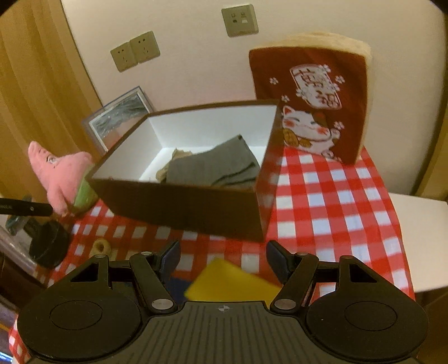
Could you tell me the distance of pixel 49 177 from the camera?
388mm

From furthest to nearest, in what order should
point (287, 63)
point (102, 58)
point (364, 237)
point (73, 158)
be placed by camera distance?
point (102, 58) > point (73, 158) > point (287, 63) > point (364, 237)

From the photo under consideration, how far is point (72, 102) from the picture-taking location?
517 mm

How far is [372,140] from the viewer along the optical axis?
0.601m

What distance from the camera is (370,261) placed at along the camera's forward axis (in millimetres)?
234

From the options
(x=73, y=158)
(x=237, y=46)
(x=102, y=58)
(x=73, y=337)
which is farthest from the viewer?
(x=102, y=58)

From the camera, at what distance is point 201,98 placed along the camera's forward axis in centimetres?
61.6

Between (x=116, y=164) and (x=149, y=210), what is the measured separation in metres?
0.174

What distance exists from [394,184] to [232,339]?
3.344ft

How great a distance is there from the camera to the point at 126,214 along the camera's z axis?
40.1 centimetres

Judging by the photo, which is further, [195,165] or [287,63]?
[195,165]

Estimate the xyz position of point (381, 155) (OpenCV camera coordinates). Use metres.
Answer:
(0.613, -0.150, 0.631)

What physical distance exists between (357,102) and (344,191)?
157 millimetres

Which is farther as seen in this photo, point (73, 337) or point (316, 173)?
point (316, 173)

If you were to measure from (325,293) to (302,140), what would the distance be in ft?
0.984

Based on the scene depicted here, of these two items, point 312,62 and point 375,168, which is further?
point 375,168

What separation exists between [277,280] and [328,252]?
85 millimetres

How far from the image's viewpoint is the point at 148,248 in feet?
1.161

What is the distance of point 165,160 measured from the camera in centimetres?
53.2

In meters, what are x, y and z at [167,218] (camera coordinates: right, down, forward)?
(-0.093, 0.040, 0.341)

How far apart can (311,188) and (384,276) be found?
20.0 cm

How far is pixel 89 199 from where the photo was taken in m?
0.458

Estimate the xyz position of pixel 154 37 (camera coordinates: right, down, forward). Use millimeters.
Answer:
(-204, -466, 473)
